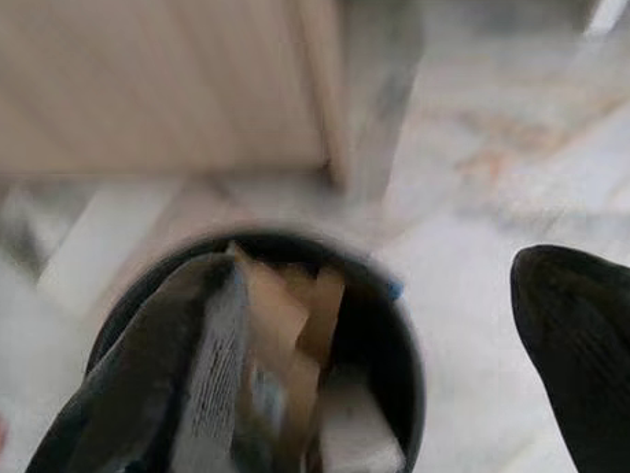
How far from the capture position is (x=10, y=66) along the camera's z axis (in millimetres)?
597

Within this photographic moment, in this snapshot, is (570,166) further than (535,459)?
Yes

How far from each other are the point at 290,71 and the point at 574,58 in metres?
0.475

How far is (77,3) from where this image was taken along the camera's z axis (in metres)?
0.500

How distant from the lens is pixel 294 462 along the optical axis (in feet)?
1.519

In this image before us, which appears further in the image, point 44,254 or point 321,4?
point 44,254

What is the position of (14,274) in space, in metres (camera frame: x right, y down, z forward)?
(-0.456, 0.058, 0.843)

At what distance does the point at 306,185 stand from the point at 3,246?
1.573 ft

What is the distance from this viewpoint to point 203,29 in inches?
20.78

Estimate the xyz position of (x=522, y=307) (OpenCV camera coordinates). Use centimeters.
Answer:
(3.6, 1.2, 9.6)

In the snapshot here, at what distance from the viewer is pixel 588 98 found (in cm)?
78.8

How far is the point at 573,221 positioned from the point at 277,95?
1.387 ft

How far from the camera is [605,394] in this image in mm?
71

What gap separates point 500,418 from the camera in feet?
2.143

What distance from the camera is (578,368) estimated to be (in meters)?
0.078

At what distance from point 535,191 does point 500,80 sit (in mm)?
181

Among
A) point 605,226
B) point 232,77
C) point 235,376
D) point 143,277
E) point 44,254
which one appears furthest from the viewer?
point 44,254

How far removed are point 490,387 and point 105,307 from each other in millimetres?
540

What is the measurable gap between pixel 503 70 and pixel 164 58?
50.3 centimetres

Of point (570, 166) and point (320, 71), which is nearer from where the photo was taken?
point (320, 71)

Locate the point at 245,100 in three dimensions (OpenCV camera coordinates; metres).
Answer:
(-0.081, -0.158, 0.642)

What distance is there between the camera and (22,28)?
53.6cm

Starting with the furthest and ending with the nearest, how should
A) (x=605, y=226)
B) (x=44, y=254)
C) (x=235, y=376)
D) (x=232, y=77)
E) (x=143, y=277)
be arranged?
(x=44, y=254), (x=605, y=226), (x=232, y=77), (x=143, y=277), (x=235, y=376)
